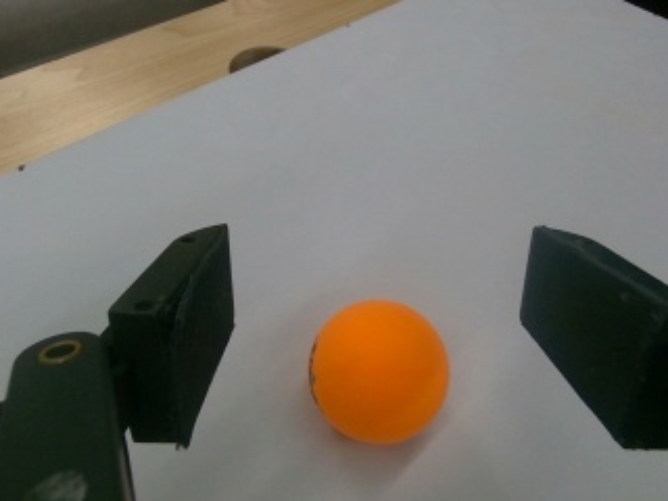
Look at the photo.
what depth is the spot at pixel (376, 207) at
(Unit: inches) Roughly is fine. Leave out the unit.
8
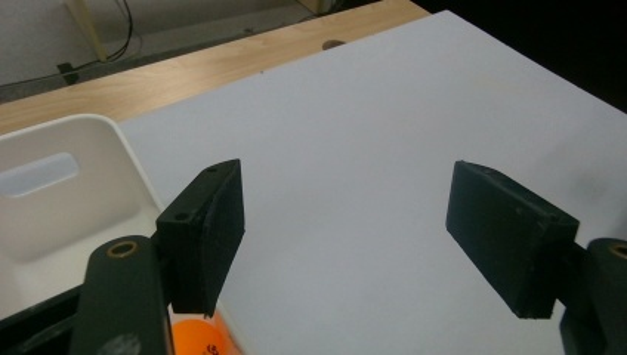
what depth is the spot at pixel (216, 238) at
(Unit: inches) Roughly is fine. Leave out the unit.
3
